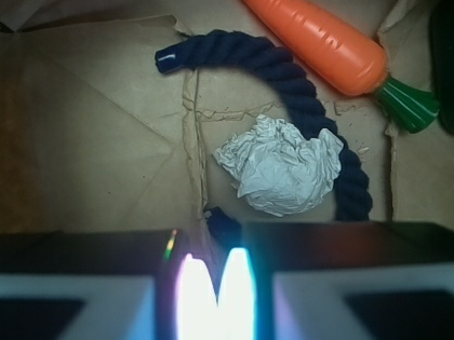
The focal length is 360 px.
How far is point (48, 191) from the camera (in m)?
0.203
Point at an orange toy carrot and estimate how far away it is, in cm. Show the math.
Position in the image: (341, 53)
Opposite edges: (309, 65), (343, 20)
Size in pixels = √((343 - 309)² + (65 - 20)²) = 56 px
Real size ≈ 2.7 cm
Depth = focal length × real size / size in pixels = 360 × 2.7 / 56 = 17.4 cm
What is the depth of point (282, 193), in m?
0.172
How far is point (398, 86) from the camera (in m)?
0.175
